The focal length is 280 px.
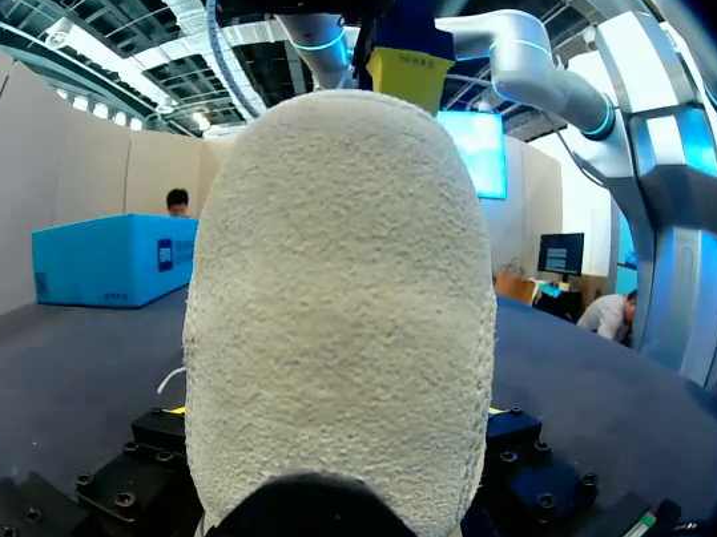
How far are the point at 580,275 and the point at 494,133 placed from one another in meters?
1.31

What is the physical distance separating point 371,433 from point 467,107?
5.63 metres

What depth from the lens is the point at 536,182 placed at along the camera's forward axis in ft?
7.51

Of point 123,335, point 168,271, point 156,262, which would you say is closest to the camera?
point 123,335

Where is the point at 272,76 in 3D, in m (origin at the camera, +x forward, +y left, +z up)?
(4.269, 1.547, 3.709)

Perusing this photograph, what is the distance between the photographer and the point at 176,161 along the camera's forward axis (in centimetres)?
207.6

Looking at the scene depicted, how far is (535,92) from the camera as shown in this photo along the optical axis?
1.112 ft

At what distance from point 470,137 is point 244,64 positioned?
3938mm

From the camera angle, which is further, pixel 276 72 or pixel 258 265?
pixel 276 72

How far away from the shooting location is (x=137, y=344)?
0.674 feet

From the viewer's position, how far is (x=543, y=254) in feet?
7.56

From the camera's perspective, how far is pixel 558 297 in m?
1.88

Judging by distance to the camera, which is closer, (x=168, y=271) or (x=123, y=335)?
(x=123, y=335)

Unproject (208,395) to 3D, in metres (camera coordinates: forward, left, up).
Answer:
(0.039, 0.025, -0.021)

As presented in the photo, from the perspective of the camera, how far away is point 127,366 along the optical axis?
0.533 ft

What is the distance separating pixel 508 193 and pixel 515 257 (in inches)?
22.37

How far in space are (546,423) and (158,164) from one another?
280.9 cm

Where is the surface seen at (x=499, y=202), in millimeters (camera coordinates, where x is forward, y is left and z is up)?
(2141, -1201, 573)

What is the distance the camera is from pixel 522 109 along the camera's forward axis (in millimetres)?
3537

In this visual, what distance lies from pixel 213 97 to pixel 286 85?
150.0cm

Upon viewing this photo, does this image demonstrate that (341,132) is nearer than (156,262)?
Yes

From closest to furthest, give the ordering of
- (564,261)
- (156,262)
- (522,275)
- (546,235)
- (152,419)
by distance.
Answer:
1. (152,419)
2. (156,262)
3. (522,275)
4. (564,261)
5. (546,235)

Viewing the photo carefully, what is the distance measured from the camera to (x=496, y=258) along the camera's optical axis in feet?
7.18
